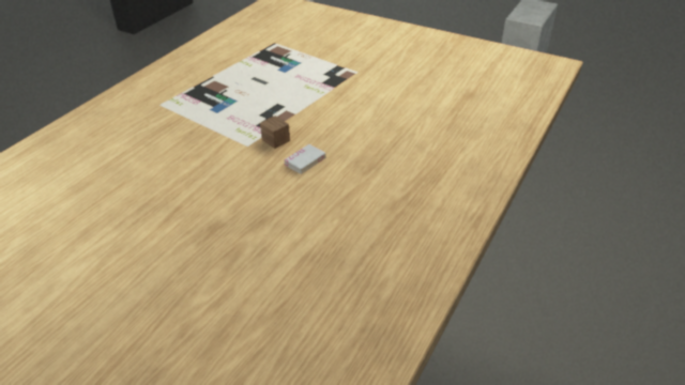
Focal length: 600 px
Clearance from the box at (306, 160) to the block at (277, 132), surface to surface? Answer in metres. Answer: 0.038 m
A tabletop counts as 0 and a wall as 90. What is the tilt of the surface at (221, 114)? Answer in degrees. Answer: 0 deg
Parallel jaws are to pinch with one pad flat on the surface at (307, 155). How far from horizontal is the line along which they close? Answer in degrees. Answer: 89 deg
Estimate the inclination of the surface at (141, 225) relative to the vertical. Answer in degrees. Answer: 90 deg
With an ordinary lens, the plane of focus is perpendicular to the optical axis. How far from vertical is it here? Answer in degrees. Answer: 40 deg
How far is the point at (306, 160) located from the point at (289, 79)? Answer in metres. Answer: 0.269 m
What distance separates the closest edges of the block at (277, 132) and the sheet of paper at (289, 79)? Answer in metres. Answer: 0.005 m
